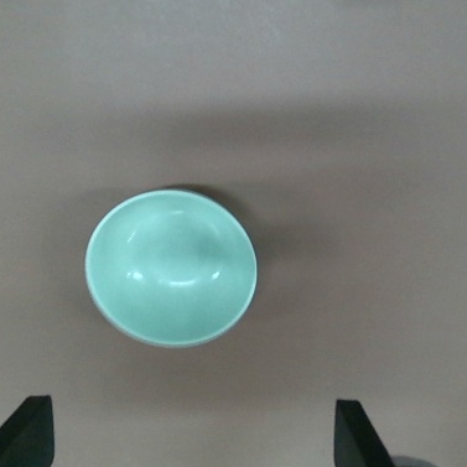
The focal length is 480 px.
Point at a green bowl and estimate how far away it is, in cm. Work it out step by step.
Pixel: (170, 257)
Opposite edges: (86, 268), (257, 268)
Span in pixels = 257 − 86 = 171 px
Real span ≈ 14.0 cm
Distance = focal length × real span / span in pixels = 480 × 14.0 / 171 = 39.3 cm
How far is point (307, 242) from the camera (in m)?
0.425
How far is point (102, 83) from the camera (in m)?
0.377
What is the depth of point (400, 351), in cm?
46.3
